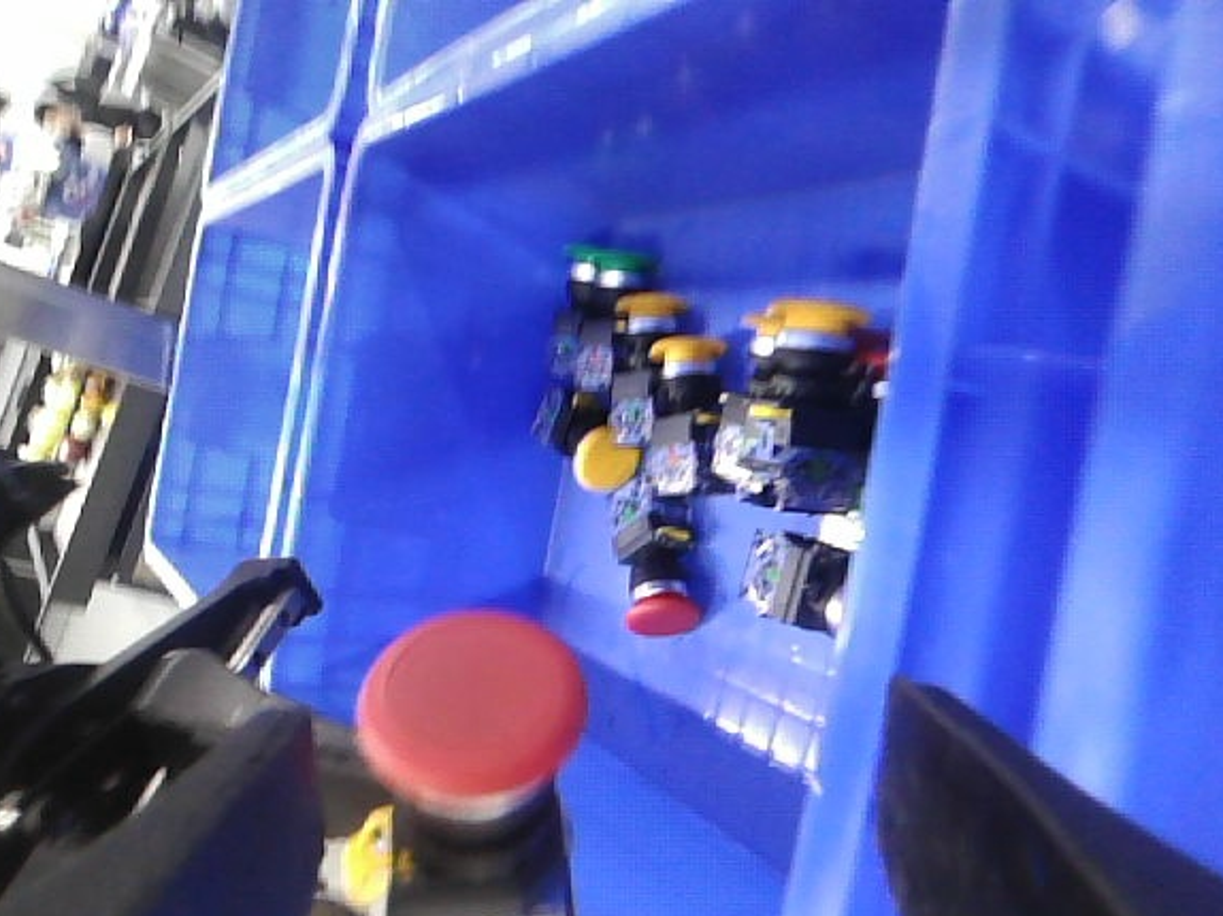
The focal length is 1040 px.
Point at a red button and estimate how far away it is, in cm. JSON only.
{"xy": [471, 708], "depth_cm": 17.7}
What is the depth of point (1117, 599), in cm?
17.9
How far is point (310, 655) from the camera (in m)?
0.58
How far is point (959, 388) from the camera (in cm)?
20.9
